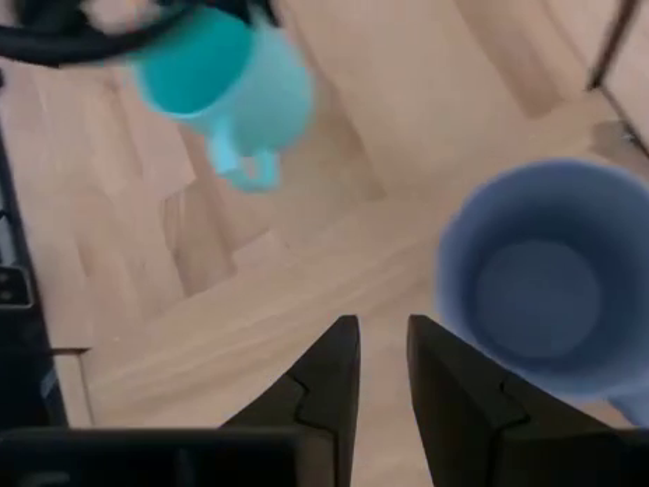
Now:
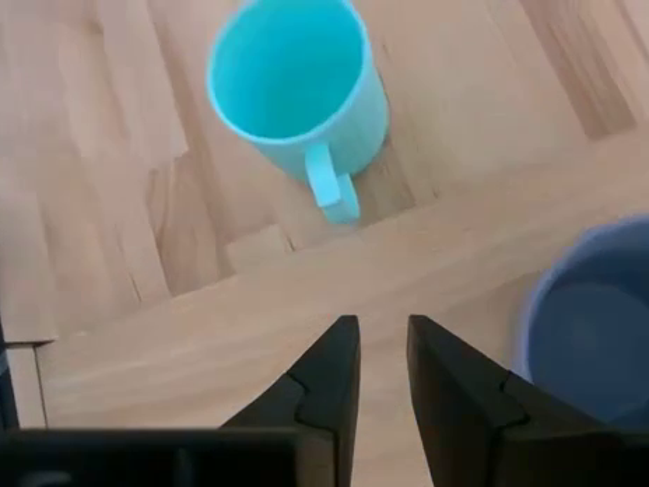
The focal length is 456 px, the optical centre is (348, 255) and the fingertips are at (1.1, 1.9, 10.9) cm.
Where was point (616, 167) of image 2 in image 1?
[545, 141]
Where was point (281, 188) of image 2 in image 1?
[274, 201]
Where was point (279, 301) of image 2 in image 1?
[275, 290]
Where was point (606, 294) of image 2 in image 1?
[544, 249]
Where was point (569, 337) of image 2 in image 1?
[517, 290]
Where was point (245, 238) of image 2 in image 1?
[247, 245]
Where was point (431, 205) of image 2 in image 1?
[398, 193]
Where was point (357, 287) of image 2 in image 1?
[339, 271]
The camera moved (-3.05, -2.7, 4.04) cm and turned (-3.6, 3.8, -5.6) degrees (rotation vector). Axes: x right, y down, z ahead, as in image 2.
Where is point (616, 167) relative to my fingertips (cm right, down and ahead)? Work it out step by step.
Match in image 1: (545, 141)
Lens distortion: small
With the camera's turn undone = (545, 141) rotated by (3.6, -3.8, 5.6) degrees = (524, 132)
Parallax in x = 524 − 616 = -92 px
Pixels from centre = 524 − 348 = 176 px
Depth = (focal length × move right − pixels from centre × move ahead) ÷ parallax = (456 × (-3.05) − 176 × 4.04) ÷ (-92) = (-1390.8 − 711.04) ÷ (-92) = -2101.84 ÷ (-92) = 22.8 cm
Right of the camera = (x − centre x) × depth ÷ focal length = (616 − 348) × 22.8 ÷ 456 = 13.4 cm
Down from the camera = (y − centre y) × depth ÷ focal length = (167 − 255) × 22.8 ÷ 456 = -4.4 cm
Offset = (right, down, depth) − fingertips = (13.4, -4.4, 22.8) − (1.1, 1.9, 10.9) = (12.3, -6.3, 11.9) cm
Between the fingers? no
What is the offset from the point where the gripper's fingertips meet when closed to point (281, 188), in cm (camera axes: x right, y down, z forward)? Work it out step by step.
Match in image 1: (274, 201)
Lens distortion: small
With the camera's turn undone = (274, 201) rotated by (3.6, -3.8, 5.6) degrees = (249, 162)
Parallax in x = 249 − 281 = -32 px
Pixels from centre = 249 − 348 = -99 px
Depth = (focal length × move right − pixels from centre × move ahead) ÷ parallax = (456 × (-3.05) − (-99) × 4.04) ÷ (-32) = (-1390.8 − (-399.96)) ÷ (-32) = -990.84 ÷ (-32) = 31.0 cm
Right of the camera = (x − centre x) × depth ÷ focal length = (281 − 348) × 31.0 ÷ 456 = -4.6 cm
Down from the camera = (y − centre y) × depth ÷ focal length = (188 − 255) × 31.0 ÷ 456 = -4.6 cm
Offset = (right, down, depth) − fingertips = (-4.6, -4.6, 31.0) − (1.1, 1.9, 10.9) = (-5.7, -6.5, 20.1) cm
Between the fingers? no
